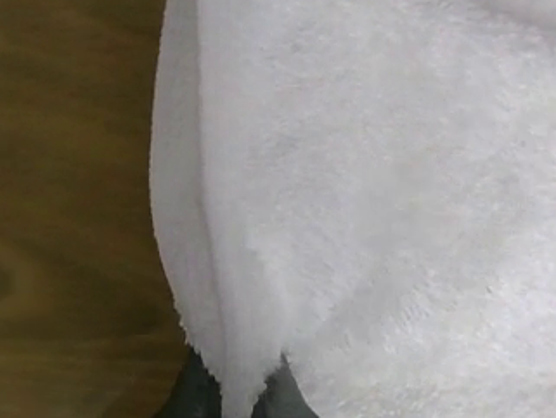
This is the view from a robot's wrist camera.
Question: Compute the depth of the spot at pixel <210, 37> in camera coordinates. A rough figure will do.
Answer: 15 cm.

Question: For this image, determine the depth of the spot at pixel <458, 75>. A rough figure will do.
Answer: 16 cm.

Question: Q: distance between the spot at pixel <210, 37> and the spot at pixel <458, 75>? A rough figure will do.
Answer: 6 cm.

Question: If I drew a straight line from the spot at pixel <489, 300> to the spot at pixel <12, 56>, how long would it be? A rough figure will do.
Answer: 12 cm.

Question: How far away does the spot at pixel <0, 224> sit from the point where this was shot? A rough figure will do.
Answer: 15 cm.

Question: i need the depth for the spot at pixel <26, 195>
A rough figure will do.
Answer: 15 cm.

Question: The spot at pixel <276, 207> from the spot at pixel <0, 224>, distance? A rough figure will do.
Answer: 6 cm.

